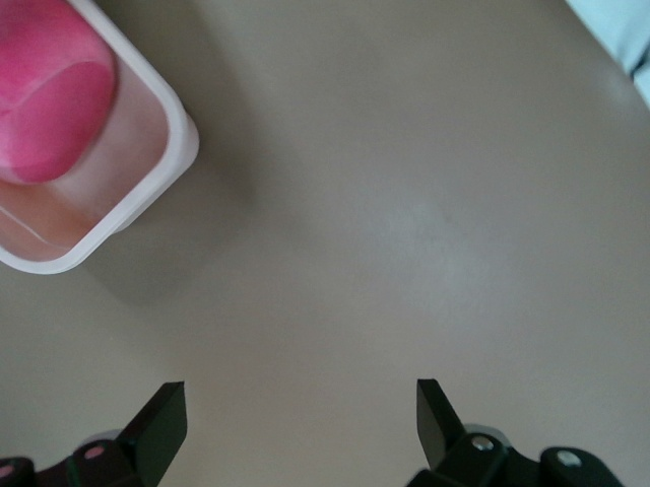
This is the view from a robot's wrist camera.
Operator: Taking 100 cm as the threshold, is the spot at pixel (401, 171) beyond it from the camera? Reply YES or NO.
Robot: NO
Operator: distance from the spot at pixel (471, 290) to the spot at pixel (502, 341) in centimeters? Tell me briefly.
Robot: About 8.7 cm apart.
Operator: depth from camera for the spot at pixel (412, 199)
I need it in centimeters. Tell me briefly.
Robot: I'd say 51.3 cm.
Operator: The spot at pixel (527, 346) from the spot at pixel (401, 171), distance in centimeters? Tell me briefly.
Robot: 30.1 cm or so.
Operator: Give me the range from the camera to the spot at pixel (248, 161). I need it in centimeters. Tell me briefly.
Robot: Depth: 50.3 cm.
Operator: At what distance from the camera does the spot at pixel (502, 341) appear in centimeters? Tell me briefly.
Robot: Close to 54.3 cm.
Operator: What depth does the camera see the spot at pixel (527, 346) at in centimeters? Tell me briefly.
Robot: The depth is 54.5 cm.
